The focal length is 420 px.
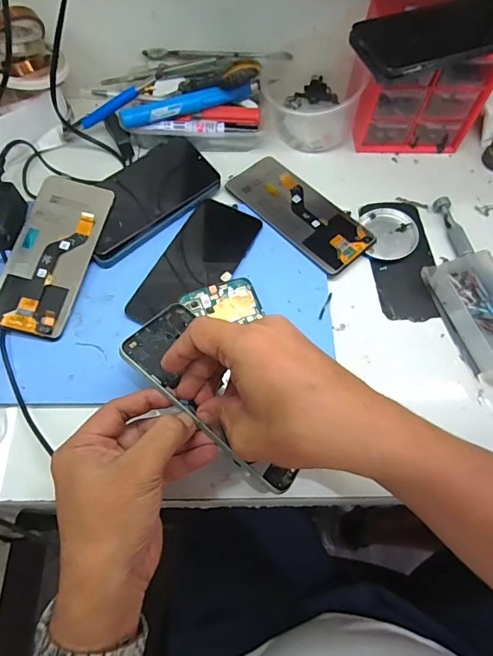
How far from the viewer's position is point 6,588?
409 millimetres

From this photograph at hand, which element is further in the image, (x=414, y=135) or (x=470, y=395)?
(x=414, y=135)

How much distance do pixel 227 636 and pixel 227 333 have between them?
0.352m

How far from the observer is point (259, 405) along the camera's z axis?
0.240 metres

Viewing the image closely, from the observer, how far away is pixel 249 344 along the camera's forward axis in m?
0.240

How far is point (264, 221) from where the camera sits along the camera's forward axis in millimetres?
452

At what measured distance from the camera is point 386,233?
1.504 ft

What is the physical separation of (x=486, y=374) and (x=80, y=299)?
1.272 feet

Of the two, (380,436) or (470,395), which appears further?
(470,395)

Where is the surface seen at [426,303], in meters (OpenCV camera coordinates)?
(0.182, -0.025, 0.429)

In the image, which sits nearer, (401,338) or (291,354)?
(291,354)

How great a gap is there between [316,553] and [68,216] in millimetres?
481

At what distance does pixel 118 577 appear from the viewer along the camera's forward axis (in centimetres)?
24.4

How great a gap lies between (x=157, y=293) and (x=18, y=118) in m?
0.291

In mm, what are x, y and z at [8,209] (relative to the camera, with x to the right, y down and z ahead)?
(-234, -116, 415)

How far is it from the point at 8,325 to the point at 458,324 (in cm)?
42.1

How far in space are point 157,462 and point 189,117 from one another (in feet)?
1.316

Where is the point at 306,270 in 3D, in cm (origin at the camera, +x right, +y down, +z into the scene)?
(6.1, -5.9, 43.2)

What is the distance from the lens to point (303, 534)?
539mm

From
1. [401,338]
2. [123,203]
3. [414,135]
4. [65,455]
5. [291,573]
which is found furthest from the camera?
[123,203]

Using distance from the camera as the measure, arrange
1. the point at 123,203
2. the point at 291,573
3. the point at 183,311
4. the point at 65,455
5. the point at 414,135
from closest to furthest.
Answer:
the point at 65,455
the point at 183,311
the point at 291,573
the point at 414,135
the point at 123,203

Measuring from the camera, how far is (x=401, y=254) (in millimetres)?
448

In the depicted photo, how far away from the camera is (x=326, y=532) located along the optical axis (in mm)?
944
